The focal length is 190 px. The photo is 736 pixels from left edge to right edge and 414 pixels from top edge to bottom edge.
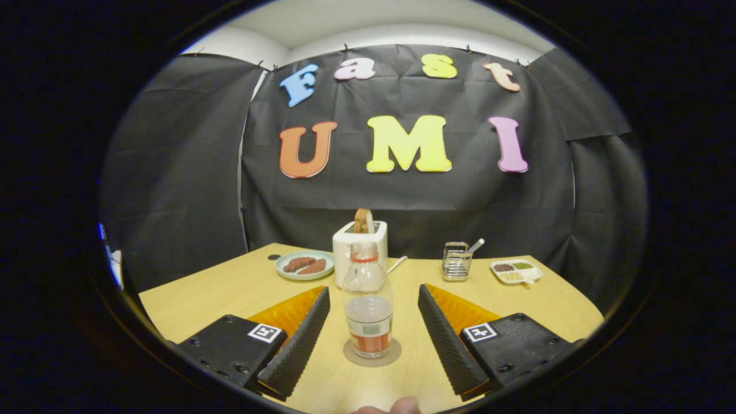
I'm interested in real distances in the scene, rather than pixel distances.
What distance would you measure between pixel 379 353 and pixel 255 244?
3.531ft

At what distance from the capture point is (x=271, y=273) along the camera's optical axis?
0.511 m

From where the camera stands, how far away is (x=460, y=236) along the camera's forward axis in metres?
0.688

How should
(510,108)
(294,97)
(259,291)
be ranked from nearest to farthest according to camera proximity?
(259,291), (510,108), (294,97)

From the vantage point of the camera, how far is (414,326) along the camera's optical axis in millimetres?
286

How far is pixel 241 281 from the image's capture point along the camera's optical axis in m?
0.439

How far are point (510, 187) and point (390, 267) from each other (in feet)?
1.975

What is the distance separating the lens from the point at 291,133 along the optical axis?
0.862m

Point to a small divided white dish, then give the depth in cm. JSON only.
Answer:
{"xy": [516, 271], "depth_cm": 41.2}

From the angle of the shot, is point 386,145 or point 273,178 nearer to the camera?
point 386,145

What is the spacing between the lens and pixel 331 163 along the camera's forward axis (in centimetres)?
79.9

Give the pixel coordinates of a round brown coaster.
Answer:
[372,363]

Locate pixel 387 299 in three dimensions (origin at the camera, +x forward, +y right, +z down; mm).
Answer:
(180, 14, 104)

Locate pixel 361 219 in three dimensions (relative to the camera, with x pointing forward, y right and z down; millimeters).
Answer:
(501, -33, 16)

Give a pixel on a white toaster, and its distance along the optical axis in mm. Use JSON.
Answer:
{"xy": [342, 254], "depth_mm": 434}

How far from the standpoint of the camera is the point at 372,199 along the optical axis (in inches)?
29.32

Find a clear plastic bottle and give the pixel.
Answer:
(368, 299)

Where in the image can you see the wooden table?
(201,299)

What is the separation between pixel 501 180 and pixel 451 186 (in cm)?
22.7

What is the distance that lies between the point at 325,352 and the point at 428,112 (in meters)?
0.965

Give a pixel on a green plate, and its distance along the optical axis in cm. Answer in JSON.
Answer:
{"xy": [304, 265], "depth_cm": 57.4}

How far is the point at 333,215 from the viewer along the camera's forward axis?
79.2cm

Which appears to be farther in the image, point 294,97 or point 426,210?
point 294,97
